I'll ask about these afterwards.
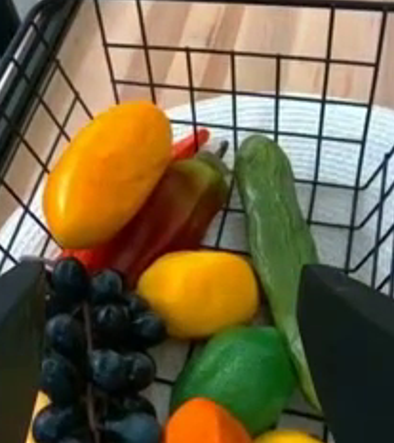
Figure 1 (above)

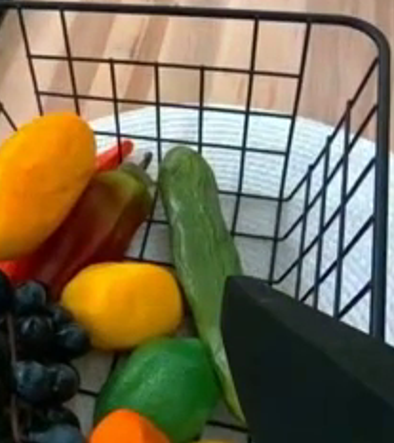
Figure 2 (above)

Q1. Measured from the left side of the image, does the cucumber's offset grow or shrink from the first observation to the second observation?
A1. shrink

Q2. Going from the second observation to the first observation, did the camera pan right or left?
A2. left

